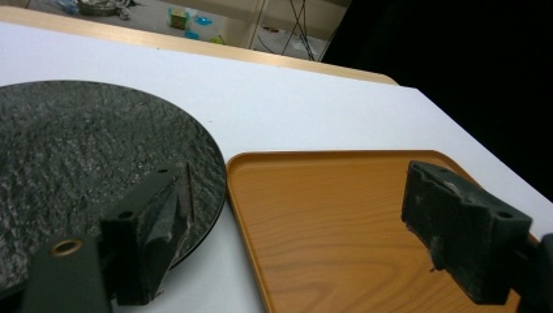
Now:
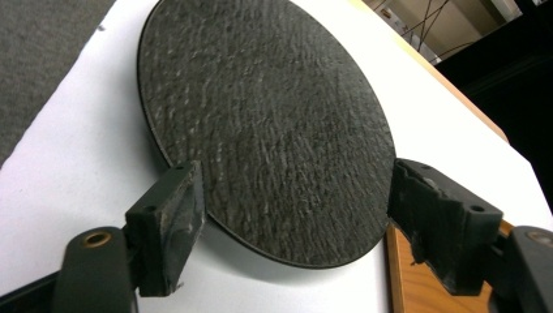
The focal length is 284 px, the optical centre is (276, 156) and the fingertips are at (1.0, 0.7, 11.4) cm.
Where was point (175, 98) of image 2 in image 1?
out of view
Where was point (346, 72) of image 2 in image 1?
[152, 109]
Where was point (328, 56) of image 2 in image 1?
[127, 105]
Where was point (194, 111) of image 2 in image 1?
out of view
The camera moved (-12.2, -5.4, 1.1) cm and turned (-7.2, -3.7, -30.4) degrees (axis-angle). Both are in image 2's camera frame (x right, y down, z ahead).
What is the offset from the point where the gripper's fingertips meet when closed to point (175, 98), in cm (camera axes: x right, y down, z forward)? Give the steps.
Same point in image 1: out of view, so can't triangulate
Estimated depth: about 15.7 cm
Right of the camera = (x - centre x) * depth / focal length = (175 - 276) * 15.7 / 284 = -5.6 cm
Down from the camera = (y - centre y) * depth / focal length = (98 - 156) * 15.7 / 284 = -3.2 cm
From the fingertips = (right, down, depth) - fingertips = (-5.6, -3.2, 15.7) - (1.0, 0.7, 11.4) = (-6.6, -3.9, 4.3) cm
Would the fingertips close on that exact spot? no
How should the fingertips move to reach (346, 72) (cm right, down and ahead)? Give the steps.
Same point in image 1: (152, 109)
Lens distortion: small
With the camera's turn undone = (152, 109) rotated by (7.2, 3.7, 30.4) degrees = (218, 21)
Disparity in x = 218 - 346 = -128 px
Pixels from centre = 218 - 276 = -58 px
Depth = (focal length * move right - pixels from centre * move ahead) / disparity = (284 * (-12.2) - (-58) * 1.1) / (-128) = (-3464.8 - (-63.8)) / (-128) = -3401 / (-128) = 26.6 cm
Right of the camera = (x - centre x) * depth / focal length = (346 - 276) * 26.6 / 284 = 6.6 cm
Down from the camera = (y - centre y) * depth / focal length = (72 - 156) * 26.6 / 284 = -7.9 cm
From the fingertips = (right, down, depth) - fingertips = (6.6, -7.9, 26.6) - (1.0, 0.7, 11.4) = (5.6, -8.6, 15.2) cm
Would the fingertips close on that exact spot? no
